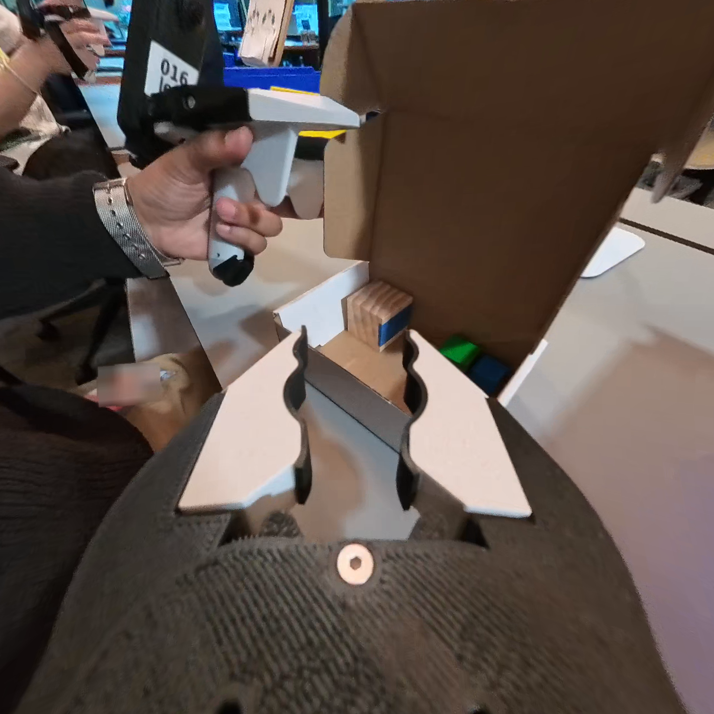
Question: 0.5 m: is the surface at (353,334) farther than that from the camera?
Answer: no

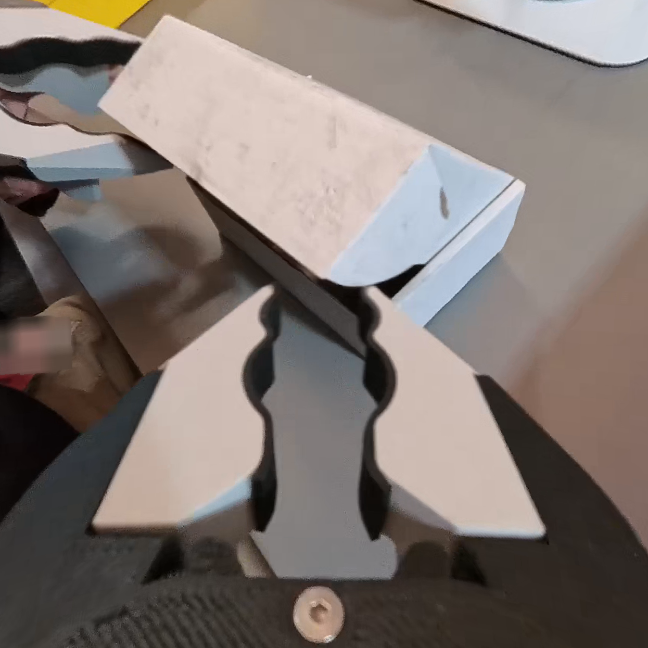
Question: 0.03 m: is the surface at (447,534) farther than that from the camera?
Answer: yes

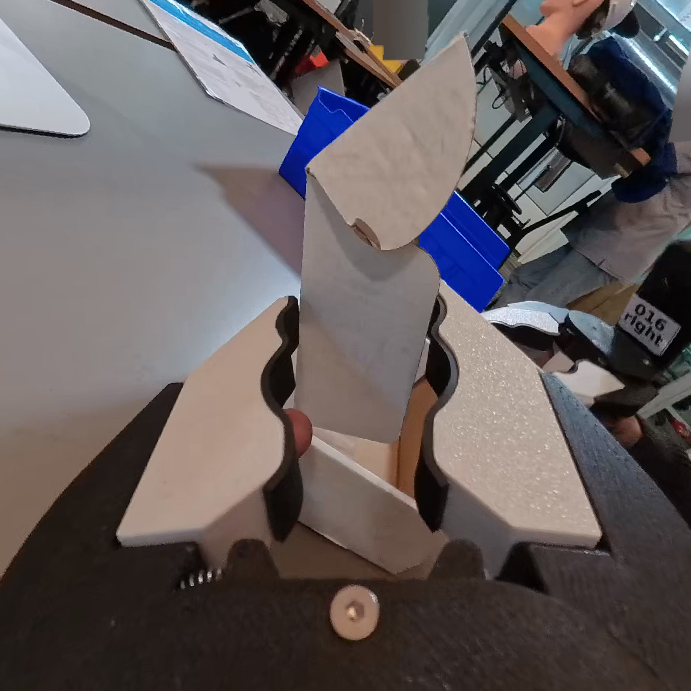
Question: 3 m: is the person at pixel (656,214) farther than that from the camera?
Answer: no

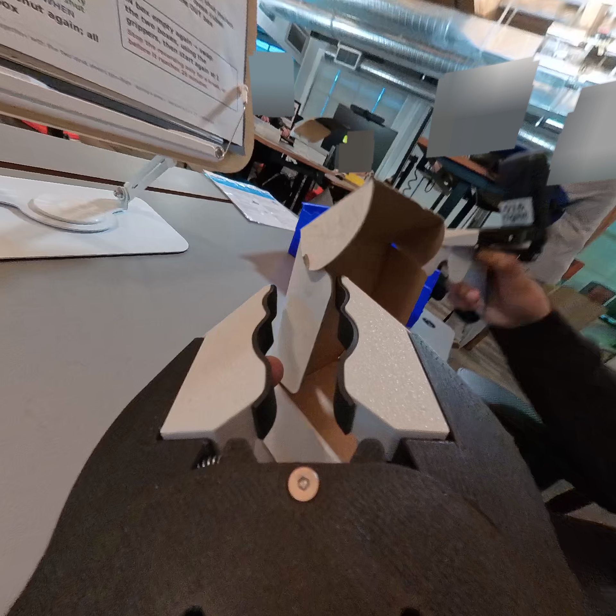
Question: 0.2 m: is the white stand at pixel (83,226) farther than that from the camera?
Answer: yes

